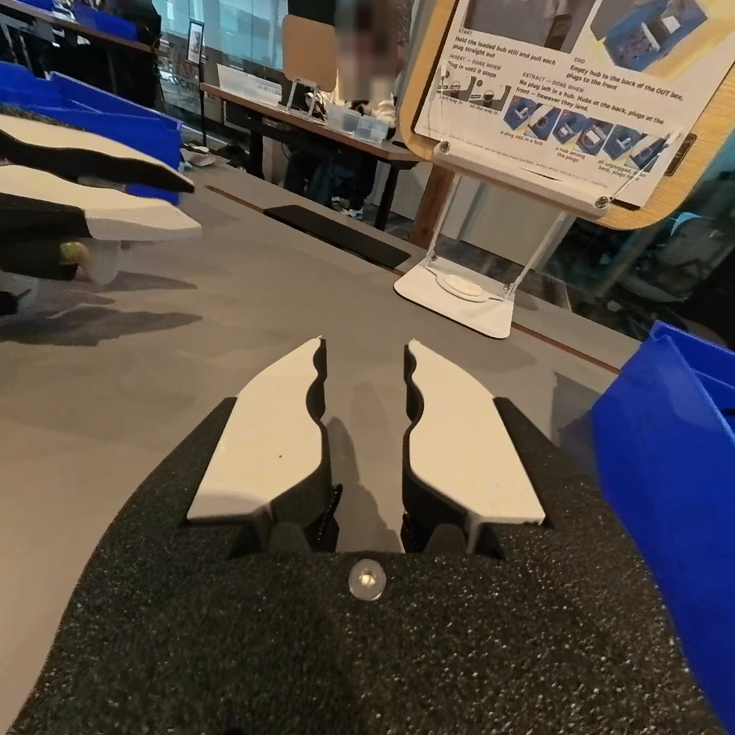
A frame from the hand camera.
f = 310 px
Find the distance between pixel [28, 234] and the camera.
0.150m

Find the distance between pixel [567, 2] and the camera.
0.320m

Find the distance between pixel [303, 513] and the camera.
0.070m

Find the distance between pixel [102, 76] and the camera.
2.400m

